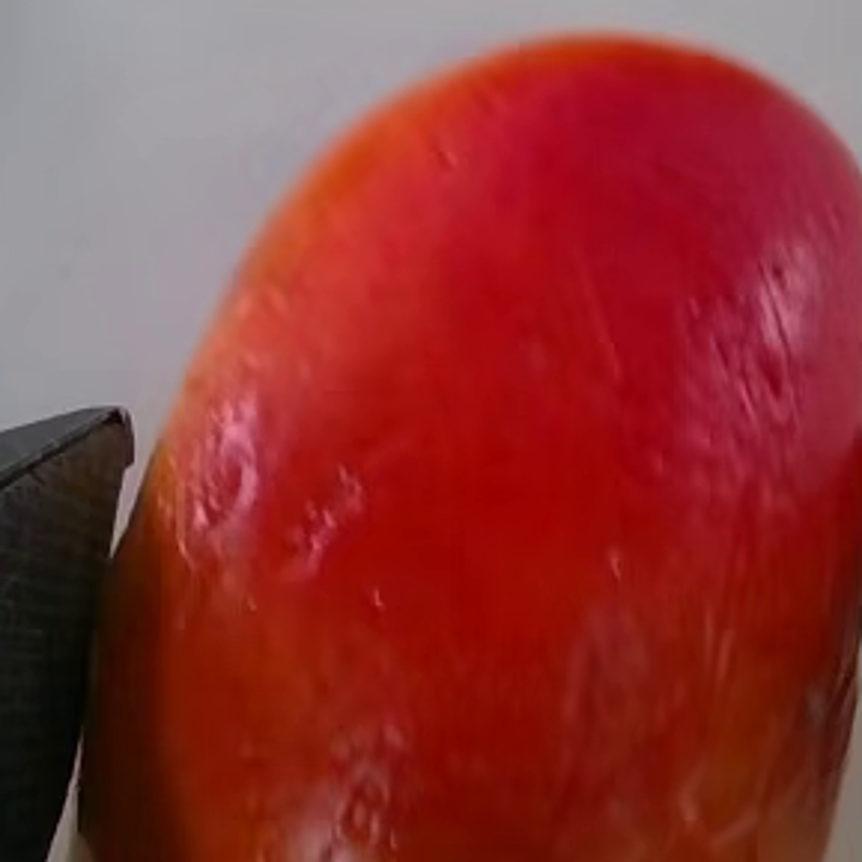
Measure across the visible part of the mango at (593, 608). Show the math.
Real size ≈ 5.0 cm
Edge pixels: (123, 539), (858, 648)
Size in the image = √((858 − 123)² + (648 − 539)²) = 743 px
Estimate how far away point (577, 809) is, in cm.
6.5
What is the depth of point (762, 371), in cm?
7.7
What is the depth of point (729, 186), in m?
0.082
